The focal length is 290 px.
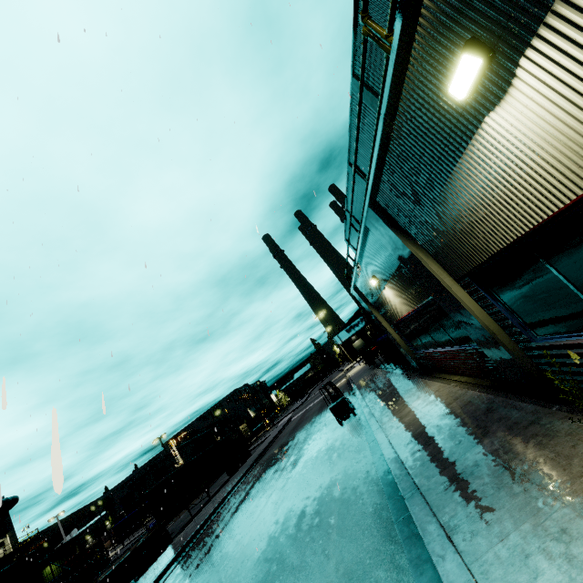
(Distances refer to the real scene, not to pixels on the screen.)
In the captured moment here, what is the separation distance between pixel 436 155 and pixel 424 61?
1.17 m

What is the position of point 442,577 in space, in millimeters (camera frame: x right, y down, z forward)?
(1723, 3275, 3332)

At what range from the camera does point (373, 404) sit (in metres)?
14.2

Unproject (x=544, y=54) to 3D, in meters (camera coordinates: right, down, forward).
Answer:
(2.06, -1.93, 2.37)

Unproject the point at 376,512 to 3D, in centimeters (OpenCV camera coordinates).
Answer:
(177, 459, 606)

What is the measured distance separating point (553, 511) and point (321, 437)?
49.9 feet

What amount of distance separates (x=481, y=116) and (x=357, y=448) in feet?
35.1

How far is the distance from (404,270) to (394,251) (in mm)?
1098

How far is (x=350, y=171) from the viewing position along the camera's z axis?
83.2 feet

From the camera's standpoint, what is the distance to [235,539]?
35.6 feet

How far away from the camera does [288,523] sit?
346 inches

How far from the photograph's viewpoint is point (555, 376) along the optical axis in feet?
13.1

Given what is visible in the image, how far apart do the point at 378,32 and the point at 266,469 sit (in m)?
22.7

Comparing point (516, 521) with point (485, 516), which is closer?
point (516, 521)

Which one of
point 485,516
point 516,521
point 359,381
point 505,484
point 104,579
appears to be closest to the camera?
point 516,521

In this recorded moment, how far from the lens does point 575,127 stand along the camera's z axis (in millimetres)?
2510

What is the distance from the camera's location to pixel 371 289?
40.1 feet

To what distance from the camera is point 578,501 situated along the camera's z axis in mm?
3076

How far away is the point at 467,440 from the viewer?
558 cm

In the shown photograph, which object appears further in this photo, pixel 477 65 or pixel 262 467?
pixel 262 467

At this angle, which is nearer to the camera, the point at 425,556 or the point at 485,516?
the point at 485,516

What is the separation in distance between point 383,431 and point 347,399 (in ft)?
27.4

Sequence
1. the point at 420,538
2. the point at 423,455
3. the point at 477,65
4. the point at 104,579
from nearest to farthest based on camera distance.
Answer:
the point at 477,65 < the point at 420,538 < the point at 423,455 < the point at 104,579
